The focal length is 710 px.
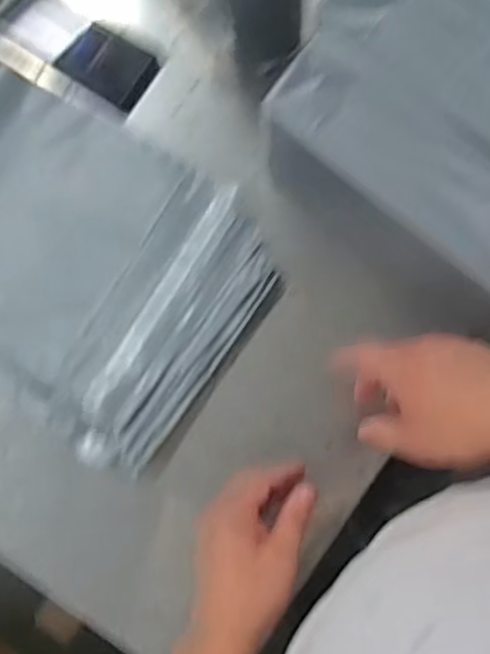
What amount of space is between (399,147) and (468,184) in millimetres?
61

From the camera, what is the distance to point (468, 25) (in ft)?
1.925

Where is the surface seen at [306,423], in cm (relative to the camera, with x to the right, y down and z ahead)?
(5.9, 9.2, 66.0)

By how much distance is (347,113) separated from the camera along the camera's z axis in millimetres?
567

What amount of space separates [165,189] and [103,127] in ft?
0.275

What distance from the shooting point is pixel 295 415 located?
659 millimetres

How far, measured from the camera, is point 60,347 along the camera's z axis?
65.2 cm

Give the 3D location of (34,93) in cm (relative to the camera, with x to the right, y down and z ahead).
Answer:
(-19.4, -21.7, 69.5)

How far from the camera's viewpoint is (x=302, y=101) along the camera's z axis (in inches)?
22.32

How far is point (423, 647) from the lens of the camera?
0.310 meters

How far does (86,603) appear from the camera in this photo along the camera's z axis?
2.089 ft

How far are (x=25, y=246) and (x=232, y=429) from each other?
0.254 meters

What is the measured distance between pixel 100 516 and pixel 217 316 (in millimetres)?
210

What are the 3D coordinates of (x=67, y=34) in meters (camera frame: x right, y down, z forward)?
(-0.173, -0.288, 0.737)

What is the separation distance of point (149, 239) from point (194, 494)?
0.784 ft

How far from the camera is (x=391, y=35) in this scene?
57.6 centimetres

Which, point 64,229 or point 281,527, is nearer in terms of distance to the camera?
point 281,527

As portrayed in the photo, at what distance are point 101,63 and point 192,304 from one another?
267 millimetres

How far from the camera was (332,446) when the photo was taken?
0.661 meters

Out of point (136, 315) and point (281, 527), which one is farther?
point (136, 315)
